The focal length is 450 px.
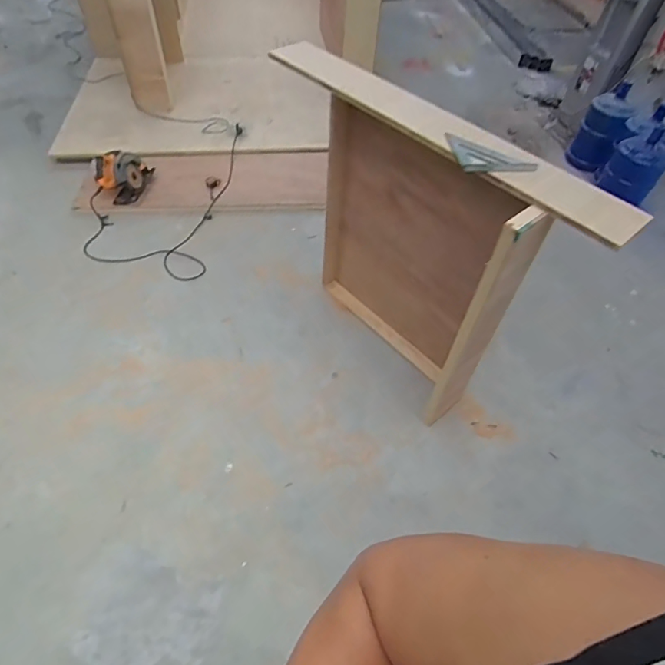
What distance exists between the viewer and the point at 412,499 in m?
1.529

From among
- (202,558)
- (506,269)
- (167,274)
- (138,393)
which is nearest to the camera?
(506,269)

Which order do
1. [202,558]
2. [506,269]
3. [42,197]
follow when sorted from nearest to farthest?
[506,269], [202,558], [42,197]

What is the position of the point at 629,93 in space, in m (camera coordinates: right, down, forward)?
(1.501, -1.210, 2.288)

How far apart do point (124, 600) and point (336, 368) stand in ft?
3.190

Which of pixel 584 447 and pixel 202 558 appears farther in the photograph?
pixel 584 447

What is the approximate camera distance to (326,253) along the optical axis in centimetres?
190.6

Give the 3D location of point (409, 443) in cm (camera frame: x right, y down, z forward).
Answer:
(27.9, 40.1, 163.5)

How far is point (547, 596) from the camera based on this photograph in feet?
0.693

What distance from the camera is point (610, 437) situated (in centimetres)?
165.2

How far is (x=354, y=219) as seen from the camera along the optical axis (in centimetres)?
168.6

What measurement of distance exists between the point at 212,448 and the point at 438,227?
1.046 metres

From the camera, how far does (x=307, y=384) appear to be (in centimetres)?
165.4

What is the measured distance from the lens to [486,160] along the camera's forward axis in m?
1.062

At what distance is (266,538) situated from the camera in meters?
1.370

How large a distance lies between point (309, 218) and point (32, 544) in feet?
5.384

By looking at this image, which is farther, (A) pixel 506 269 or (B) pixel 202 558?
(B) pixel 202 558

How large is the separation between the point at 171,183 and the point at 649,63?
7.760 feet

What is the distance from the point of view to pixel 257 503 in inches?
55.58

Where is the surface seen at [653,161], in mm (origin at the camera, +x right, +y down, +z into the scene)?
(1555, -828, 2193)

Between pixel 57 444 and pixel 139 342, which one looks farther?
pixel 139 342

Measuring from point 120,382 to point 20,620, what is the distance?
75.5 centimetres

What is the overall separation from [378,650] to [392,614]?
0.038m
